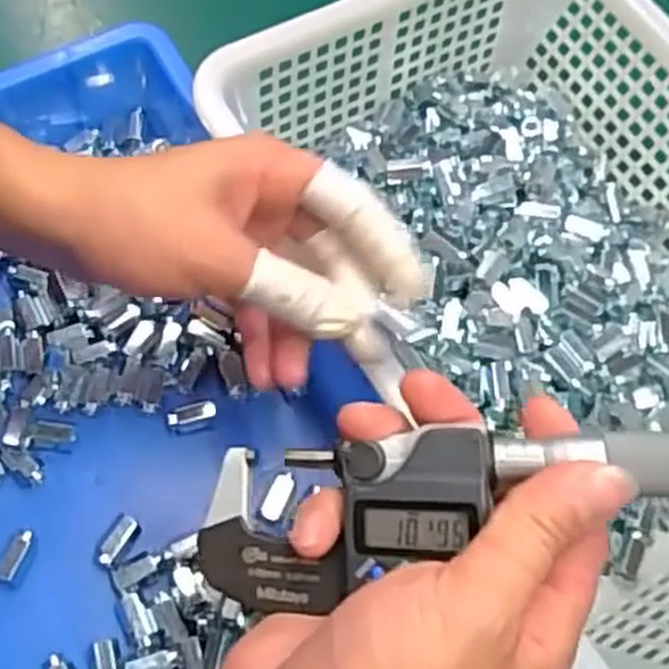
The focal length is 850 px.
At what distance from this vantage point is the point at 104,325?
393 mm

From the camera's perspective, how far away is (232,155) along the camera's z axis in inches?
11.71

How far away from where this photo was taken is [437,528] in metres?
0.255

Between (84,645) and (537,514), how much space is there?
205 millimetres

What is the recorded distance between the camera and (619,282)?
1.455 ft

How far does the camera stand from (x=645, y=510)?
41.7 centimetres

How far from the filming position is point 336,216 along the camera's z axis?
1.025ft

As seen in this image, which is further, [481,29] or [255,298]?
[481,29]

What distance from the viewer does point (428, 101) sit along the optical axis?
0.456 metres

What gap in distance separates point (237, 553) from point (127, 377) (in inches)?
5.62

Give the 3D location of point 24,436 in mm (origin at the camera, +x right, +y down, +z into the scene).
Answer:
(-139, 46, 372)

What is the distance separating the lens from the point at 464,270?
0.412 m

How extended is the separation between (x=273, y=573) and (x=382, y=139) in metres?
0.244

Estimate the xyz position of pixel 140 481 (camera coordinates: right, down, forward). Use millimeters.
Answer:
(-87, 66, 378)

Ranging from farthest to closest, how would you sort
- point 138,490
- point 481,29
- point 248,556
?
point 481,29, point 138,490, point 248,556

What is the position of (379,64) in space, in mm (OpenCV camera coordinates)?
(24, -141, 437)

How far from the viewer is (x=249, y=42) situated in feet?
1.247

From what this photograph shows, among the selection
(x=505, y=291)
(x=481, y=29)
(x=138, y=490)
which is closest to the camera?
(x=138, y=490)

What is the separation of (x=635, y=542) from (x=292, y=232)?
0.211 m

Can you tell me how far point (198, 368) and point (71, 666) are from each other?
5.39 inches

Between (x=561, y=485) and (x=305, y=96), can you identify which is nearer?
(x=561, y=485)

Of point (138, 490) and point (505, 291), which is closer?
point (138, 490)

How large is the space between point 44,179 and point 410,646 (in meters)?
0.189
